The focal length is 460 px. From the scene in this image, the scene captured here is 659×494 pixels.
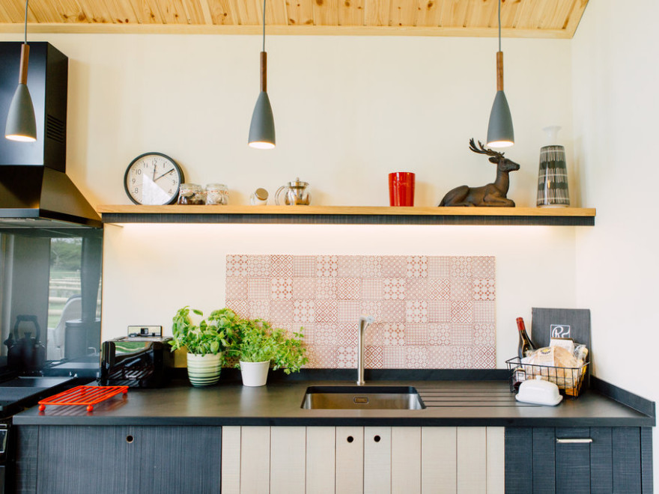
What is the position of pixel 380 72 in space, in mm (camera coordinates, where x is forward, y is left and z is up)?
(2530, -285, 966)

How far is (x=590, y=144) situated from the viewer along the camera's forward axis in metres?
2.30

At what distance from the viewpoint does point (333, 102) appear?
2521mm

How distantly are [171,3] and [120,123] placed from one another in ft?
2.27

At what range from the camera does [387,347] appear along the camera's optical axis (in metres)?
2.46

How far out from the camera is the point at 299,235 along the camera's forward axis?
250 centimetres

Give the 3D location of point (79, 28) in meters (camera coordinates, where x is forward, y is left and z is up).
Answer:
(2.53, 1.38, 1.21)

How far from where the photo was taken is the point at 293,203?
2325 millimetres

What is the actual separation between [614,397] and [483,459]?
0.74 m

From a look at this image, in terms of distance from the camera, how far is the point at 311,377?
8.01 ft

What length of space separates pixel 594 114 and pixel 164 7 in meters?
2.30

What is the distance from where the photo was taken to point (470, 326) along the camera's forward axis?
8.06 ft

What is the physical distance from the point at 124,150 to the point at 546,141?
2.32m

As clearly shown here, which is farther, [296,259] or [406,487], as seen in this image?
[296,259]

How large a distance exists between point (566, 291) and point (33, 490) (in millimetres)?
2651

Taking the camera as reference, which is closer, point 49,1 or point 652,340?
point 652,340

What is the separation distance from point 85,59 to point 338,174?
1.54m

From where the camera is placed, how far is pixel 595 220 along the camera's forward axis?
226 cm

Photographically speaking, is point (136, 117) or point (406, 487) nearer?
point (406, 487)

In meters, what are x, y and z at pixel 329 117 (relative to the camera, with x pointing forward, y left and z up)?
(2.52, 0.00, 0.71)

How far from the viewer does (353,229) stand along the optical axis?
2497 millimetres
